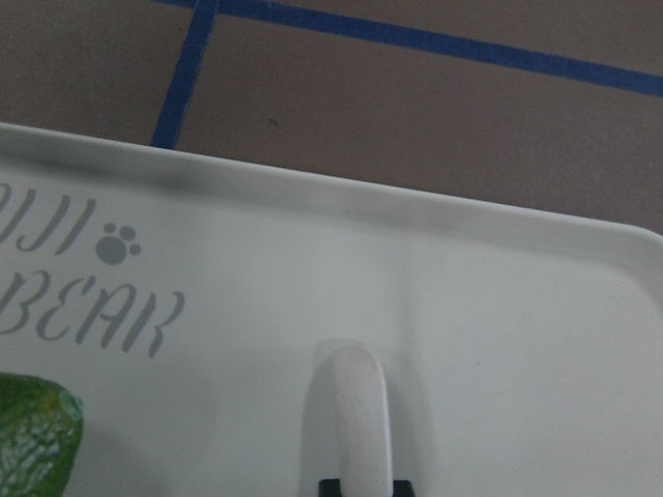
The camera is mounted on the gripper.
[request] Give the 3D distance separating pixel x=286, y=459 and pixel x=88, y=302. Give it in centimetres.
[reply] 8.8 cm
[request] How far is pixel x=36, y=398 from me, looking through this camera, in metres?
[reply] 0.128 m
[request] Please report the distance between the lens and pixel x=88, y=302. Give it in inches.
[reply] 6.7 in
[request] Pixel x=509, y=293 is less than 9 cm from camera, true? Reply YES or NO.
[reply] NO
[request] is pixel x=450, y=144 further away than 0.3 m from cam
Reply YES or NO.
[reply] NO
